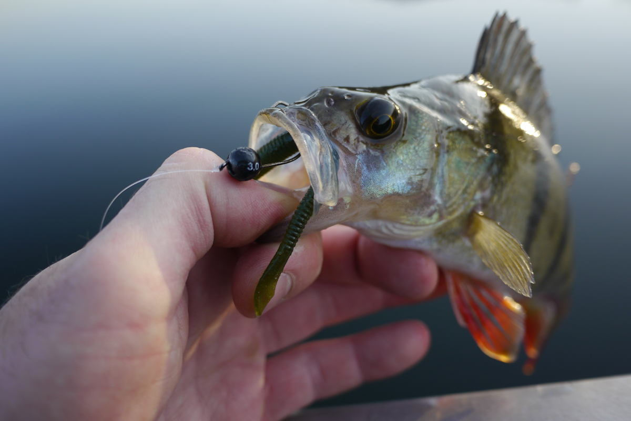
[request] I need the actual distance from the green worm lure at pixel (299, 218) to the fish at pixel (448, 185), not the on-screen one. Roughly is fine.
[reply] Looks like 2 inches.
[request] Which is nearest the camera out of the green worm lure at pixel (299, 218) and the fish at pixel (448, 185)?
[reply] The green worm lure is closer.
